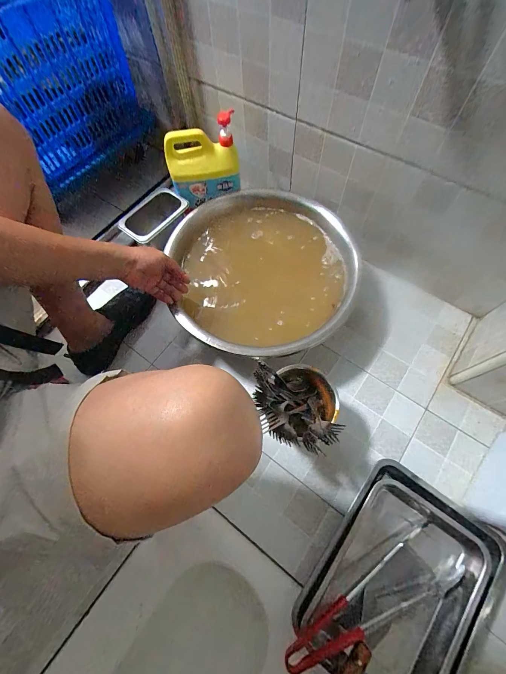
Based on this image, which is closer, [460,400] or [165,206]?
[460,400]

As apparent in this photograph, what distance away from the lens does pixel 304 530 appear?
23.31 inches

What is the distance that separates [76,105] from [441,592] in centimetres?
125.1

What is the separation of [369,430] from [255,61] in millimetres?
828

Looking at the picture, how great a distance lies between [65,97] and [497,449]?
121.9 centimetres

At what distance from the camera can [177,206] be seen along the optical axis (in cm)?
74.3

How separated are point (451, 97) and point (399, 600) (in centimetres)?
83.5

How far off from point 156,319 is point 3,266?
367 millimetres

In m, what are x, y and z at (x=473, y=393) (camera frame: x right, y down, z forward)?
(0.500, 0.128, 0.650)

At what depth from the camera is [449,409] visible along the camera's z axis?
0.656 m

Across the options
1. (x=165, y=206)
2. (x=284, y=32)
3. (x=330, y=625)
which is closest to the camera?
(x=330, y=625)

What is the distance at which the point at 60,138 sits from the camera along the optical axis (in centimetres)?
69.2

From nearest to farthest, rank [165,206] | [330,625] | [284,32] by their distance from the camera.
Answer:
1. [330,625]
2. [284,32]
3. [165,206]

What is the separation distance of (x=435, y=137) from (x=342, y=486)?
70.4cm

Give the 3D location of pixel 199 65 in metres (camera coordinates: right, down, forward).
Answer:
(-0.124, -0.630, 0.663)

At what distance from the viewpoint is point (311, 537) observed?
1.915 ft

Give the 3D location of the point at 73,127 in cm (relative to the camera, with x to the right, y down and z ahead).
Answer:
(-43.7, -50.9, 69.5)

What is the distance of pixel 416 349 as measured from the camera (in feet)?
2.324

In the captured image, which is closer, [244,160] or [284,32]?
[284,32]

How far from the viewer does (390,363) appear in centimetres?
70.4

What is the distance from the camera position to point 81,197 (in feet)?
2.698

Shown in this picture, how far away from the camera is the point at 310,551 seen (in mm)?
572
